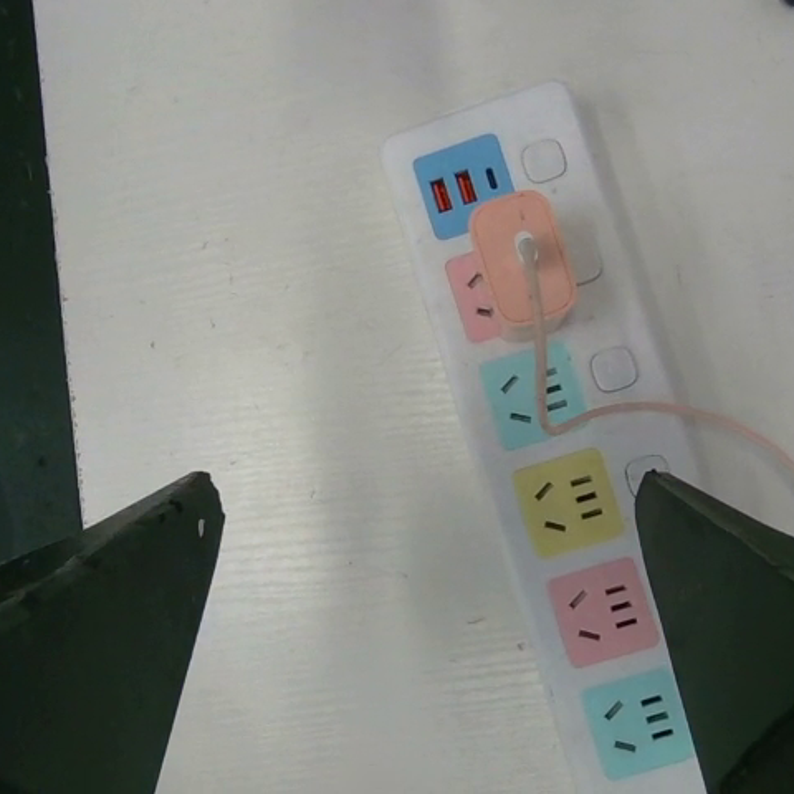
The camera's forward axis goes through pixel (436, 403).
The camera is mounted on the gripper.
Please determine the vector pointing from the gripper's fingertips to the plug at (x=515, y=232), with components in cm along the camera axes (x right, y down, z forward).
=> [2.6, -7.1, 7.4]
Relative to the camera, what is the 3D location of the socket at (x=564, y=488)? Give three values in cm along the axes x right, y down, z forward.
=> [4.7, 3.1, 26.0]
